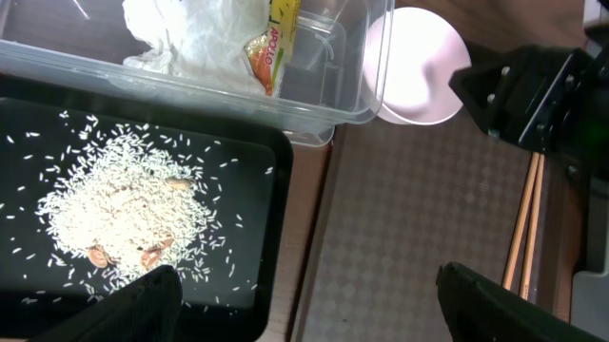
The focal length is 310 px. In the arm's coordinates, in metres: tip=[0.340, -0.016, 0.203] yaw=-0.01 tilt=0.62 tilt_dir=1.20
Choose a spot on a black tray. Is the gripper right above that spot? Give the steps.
Black tray: pixel (34, 101)
Spot straight below the gripper: (252, 230)
Offset right in the image ≈ -0.191 m
Offset up in the image ≈ 0.111 m
Image right, in the arm's axes = (cos(yaw), sin(yaw)) = (cos(-0.01), sin(-0.01)) = (1.000, -0.010)
Image up, in the arm's axes = (-sin(yaw), cos(yaw)) = (0.010, 1.000)
Move = offset right · image right + offset up · image up = -0.191 · (1.000, -0.010) + 0.111 · (0.010, 1.000) = (-0.190, 0.113) m
Target = tip + move = (0.340, -0.016) + (-0.190, 0.113) = (0.150, 0.097) m
Distance to move = √((-0.190)² + 0.113²) = 0.221 m
Lined up (within 0.02 m)? 0.221 ≥ 0.02, so no
